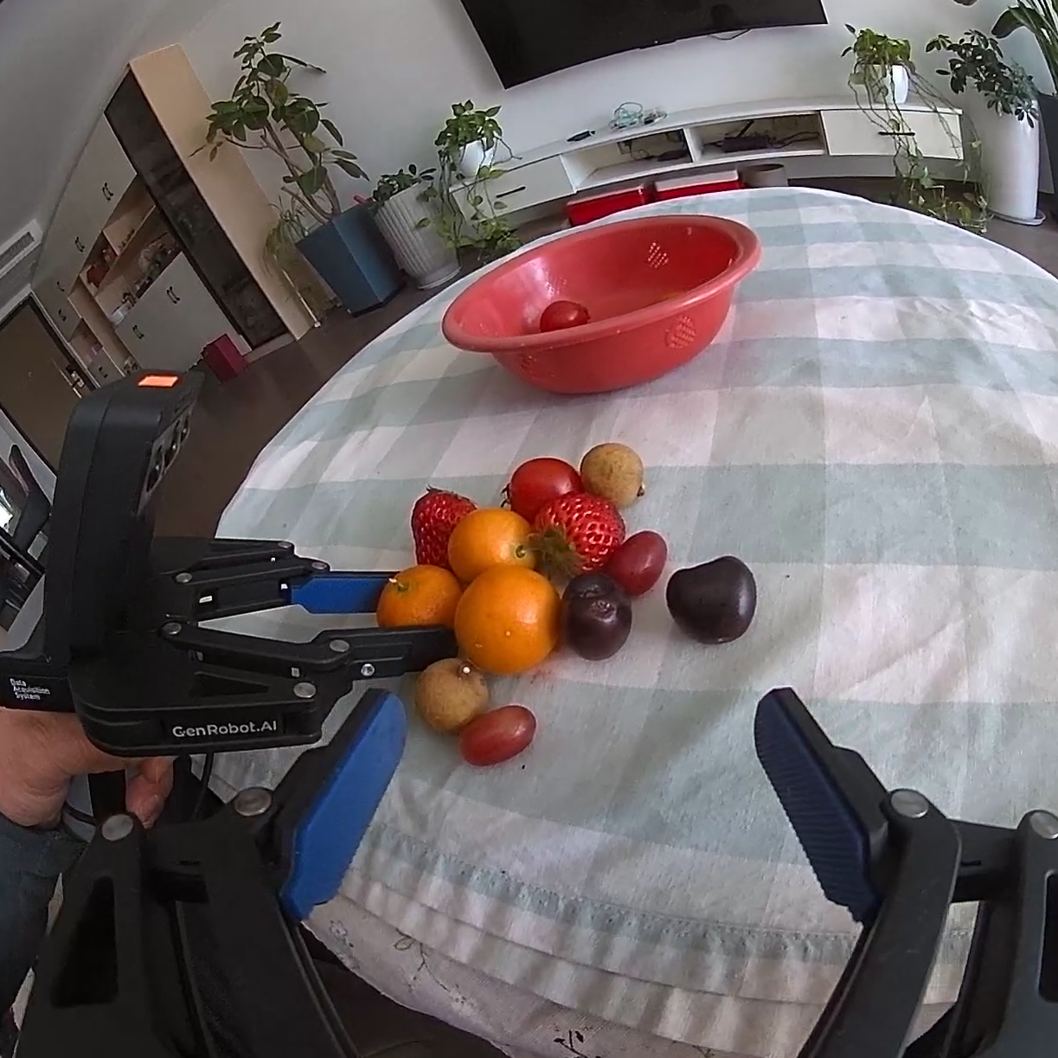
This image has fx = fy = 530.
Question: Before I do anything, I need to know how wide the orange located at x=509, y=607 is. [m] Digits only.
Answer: 0.037

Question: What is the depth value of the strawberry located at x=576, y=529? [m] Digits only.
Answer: 0.194

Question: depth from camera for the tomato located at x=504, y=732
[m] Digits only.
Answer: 0.167

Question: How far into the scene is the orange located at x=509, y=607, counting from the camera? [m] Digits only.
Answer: 0.177

